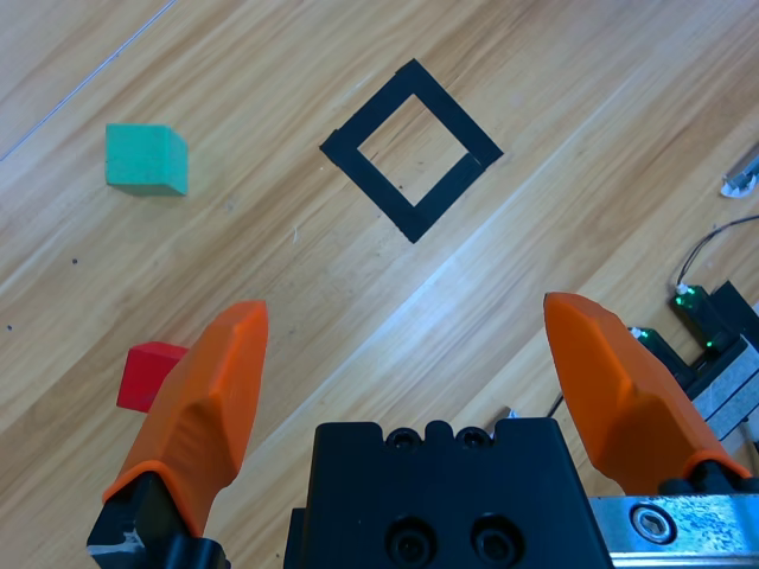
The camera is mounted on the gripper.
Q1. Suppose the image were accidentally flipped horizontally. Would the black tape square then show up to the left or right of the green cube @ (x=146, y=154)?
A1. left

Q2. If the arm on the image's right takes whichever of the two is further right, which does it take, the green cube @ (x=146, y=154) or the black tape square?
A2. the black tape square

